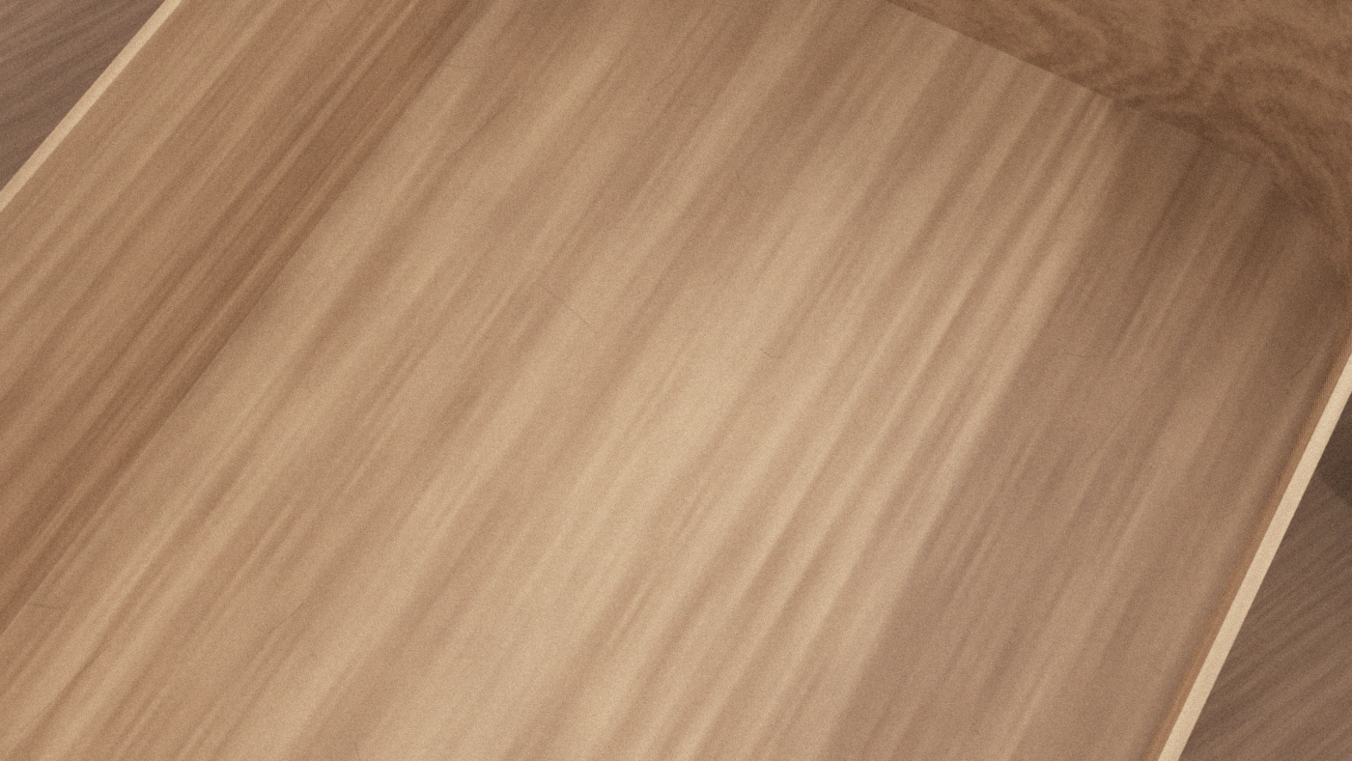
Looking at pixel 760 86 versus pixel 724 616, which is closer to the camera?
pixel 724 616

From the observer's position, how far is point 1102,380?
1.324 ft

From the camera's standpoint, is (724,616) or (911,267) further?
(911,267)

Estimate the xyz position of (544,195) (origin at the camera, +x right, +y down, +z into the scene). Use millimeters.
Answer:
(-24, -34, 421)

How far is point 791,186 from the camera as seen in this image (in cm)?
42.3

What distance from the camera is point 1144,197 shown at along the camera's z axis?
42.3 cm

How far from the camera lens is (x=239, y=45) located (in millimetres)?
359

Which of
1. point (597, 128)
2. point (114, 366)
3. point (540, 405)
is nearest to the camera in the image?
point (114, 366)

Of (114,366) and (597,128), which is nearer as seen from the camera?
(114,366)

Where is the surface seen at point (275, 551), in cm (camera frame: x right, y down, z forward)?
(-6.7, 2.9, 38.4)

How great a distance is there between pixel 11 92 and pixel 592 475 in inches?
5.43

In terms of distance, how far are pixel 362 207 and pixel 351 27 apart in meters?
0.039

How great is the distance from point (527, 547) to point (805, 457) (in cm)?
5.0

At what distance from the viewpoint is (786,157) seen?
426 millimetres

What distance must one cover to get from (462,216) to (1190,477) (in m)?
0.137

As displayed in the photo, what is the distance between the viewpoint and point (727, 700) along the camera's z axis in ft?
1.221

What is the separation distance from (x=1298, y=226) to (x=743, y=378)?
10.7 centimetres

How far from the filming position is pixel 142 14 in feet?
1.456

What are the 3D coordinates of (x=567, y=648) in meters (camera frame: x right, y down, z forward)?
(-0.018, 0.044, 0.376)

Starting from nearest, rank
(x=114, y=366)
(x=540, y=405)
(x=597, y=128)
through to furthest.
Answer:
(x=114, y=366), (x=540, y=405), (x=597, y=128)

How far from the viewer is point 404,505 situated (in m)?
0.389

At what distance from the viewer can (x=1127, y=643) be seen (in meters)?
0.378

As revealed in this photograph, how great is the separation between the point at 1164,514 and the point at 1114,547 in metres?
0.011
